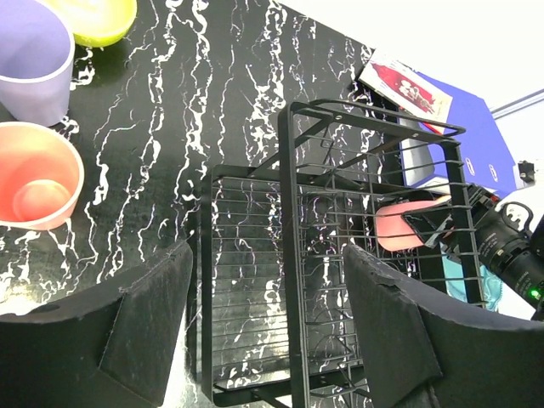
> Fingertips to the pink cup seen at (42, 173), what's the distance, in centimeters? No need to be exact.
34
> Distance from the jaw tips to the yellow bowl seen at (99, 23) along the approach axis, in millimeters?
371
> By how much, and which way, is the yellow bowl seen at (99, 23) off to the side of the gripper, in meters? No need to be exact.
left: 0.23
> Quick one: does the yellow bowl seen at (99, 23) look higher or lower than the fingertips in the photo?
higher
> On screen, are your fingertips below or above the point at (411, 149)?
below
